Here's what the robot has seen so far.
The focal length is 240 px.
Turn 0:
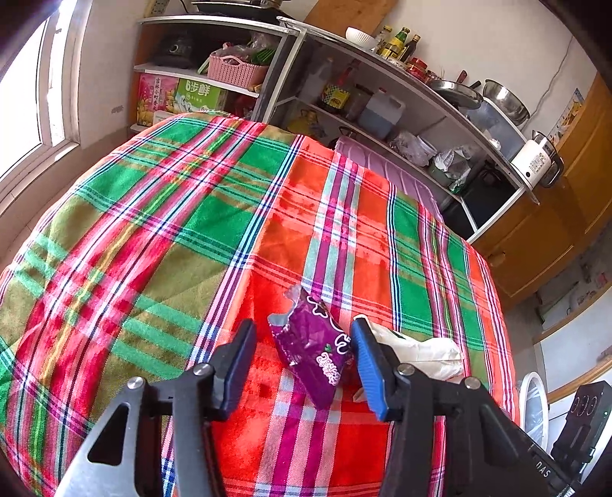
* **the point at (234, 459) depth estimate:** 8.4 centimetres.
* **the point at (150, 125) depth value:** 83.6 centimetres.
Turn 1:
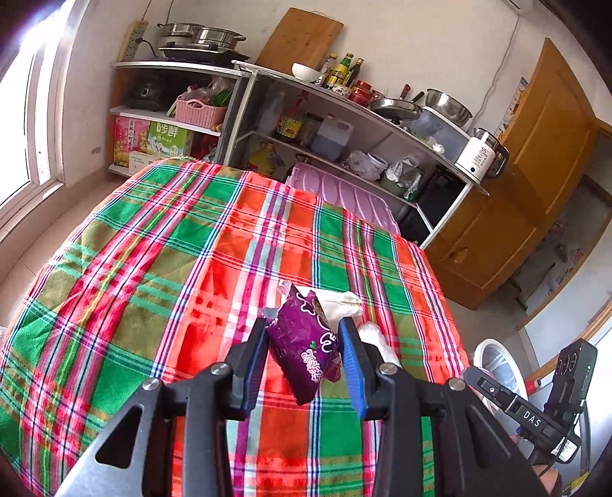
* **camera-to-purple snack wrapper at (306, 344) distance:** 10.5 centimetres.
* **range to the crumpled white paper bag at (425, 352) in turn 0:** 12.4 centimetres.
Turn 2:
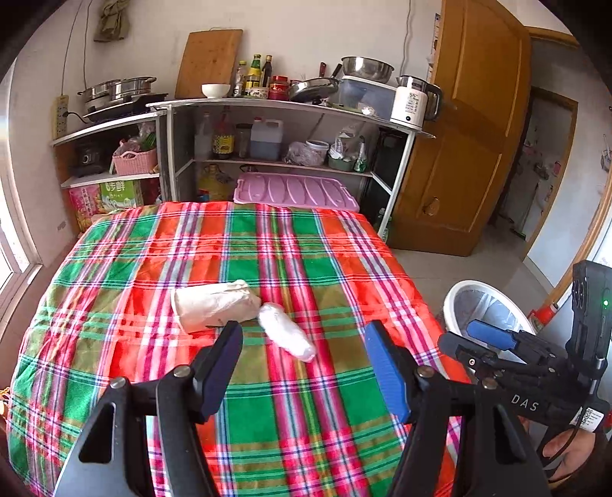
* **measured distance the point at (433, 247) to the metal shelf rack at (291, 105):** 121.1 centimetres.
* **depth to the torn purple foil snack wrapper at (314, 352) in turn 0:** 11.5 centimetres.
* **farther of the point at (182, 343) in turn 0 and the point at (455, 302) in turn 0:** The point at (455, 302) in turn 0.
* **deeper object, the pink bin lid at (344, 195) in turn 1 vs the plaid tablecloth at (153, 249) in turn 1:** The pink bin lid.
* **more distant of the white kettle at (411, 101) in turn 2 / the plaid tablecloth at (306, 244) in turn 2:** The white kettle.
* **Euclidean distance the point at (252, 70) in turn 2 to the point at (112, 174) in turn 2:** 84.9 centimetres.
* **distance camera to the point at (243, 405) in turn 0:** 10.5 centimetres.
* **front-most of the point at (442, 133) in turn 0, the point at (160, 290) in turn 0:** The point at (160, 290) in turn 0.
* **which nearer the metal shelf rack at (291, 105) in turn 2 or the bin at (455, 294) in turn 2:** The bin.
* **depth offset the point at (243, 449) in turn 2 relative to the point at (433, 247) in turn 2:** -123.2 centimetres.
